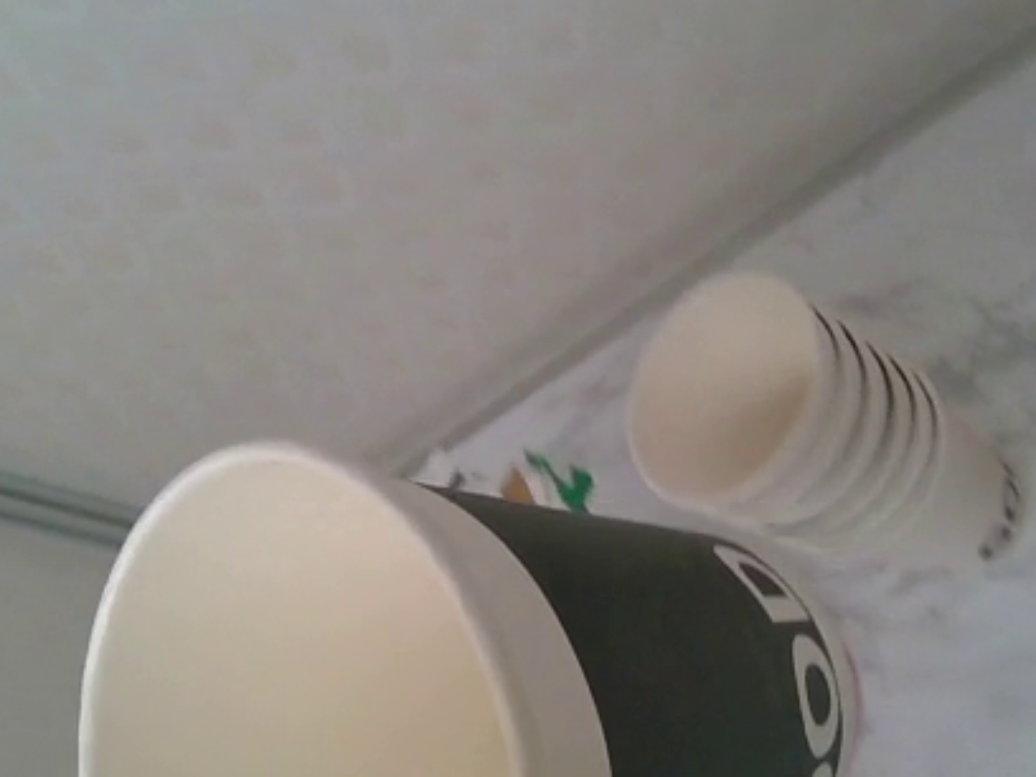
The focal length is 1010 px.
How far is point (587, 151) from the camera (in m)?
0.59
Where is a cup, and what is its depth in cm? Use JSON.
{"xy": [341, 653], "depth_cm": 16.0}
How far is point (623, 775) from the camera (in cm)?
10.9
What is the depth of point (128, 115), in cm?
53.6
